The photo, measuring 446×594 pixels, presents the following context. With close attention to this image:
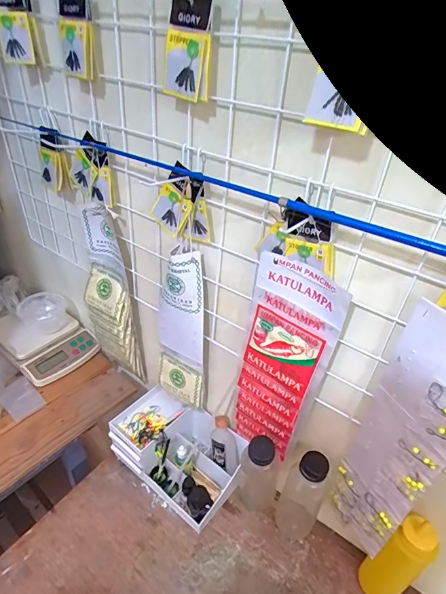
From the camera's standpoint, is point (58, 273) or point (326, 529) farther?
point (58, 273)

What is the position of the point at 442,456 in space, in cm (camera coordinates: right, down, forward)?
(22.7, 16.5, 39.6)

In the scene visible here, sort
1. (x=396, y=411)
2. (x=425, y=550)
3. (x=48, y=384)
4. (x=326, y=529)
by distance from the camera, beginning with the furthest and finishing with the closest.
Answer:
(x=48, y=384) → (x=326, y=529) → (x=425, y=550) → (x=396, y=411)

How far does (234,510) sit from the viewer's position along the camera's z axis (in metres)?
0.68

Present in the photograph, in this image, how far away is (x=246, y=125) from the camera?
0.41m

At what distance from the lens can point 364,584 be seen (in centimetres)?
60.0

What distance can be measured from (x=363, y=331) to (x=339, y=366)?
74 mm

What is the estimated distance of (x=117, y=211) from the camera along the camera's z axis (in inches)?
23.28

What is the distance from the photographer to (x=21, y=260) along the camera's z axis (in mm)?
1044

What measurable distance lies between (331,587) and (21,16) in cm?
91.5

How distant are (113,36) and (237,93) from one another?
17.8cm

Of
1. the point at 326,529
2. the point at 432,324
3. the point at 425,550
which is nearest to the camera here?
the point at 432,324

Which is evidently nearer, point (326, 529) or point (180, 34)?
point (180, 34)

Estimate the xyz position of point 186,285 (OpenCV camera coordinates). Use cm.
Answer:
(-5.3, -1.7, 54.3)

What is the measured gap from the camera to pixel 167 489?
2.285ft

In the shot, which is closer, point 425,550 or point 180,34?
point 180,34

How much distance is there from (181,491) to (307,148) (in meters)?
0.60

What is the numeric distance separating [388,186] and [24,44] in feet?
1.57

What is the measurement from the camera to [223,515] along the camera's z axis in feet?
2.22

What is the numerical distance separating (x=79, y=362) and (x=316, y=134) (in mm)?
664

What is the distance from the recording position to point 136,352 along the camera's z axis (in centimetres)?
75.9

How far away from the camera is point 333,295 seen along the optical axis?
41.7cm

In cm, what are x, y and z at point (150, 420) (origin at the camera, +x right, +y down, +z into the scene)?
(-14.0, 23.6, 72.3)
